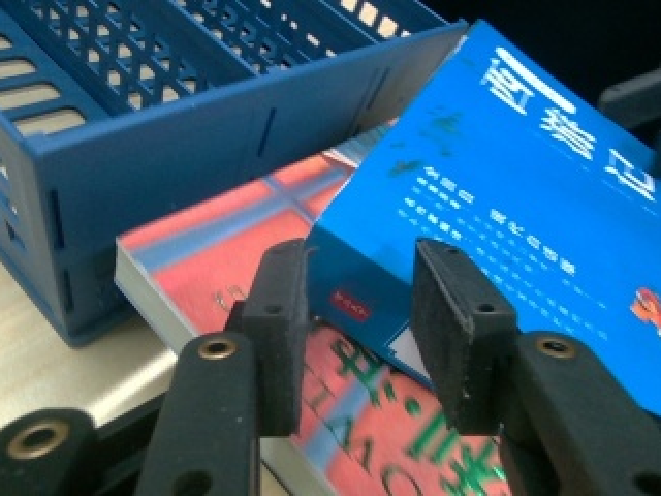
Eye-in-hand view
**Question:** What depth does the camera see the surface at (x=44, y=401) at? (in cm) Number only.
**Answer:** 15.4

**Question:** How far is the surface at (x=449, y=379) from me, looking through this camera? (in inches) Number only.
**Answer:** 3.1

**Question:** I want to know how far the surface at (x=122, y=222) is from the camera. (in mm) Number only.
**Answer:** 147

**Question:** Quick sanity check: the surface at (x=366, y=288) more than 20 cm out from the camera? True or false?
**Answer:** False.

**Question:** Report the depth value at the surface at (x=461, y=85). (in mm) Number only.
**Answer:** 182

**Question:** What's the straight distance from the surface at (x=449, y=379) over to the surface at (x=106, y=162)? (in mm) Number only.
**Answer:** 105

